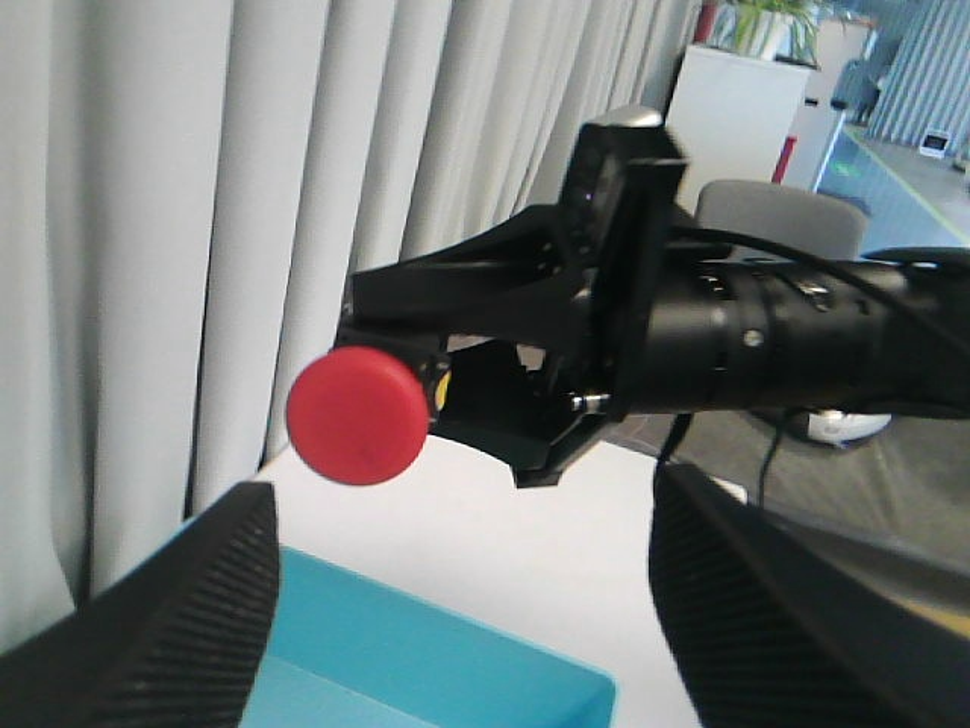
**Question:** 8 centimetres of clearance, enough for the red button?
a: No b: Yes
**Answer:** b

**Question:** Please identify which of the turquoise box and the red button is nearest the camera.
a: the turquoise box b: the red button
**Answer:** b

